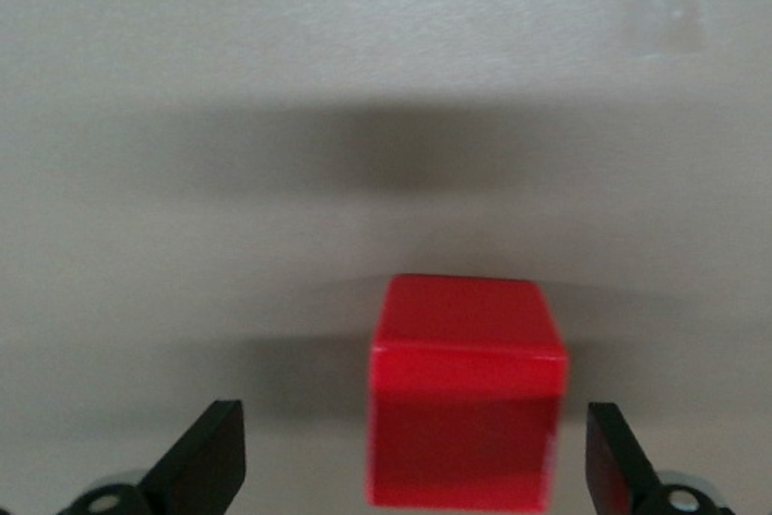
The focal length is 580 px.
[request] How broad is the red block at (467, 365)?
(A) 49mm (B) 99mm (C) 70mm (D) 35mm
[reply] A
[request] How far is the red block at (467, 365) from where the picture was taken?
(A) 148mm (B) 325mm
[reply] A
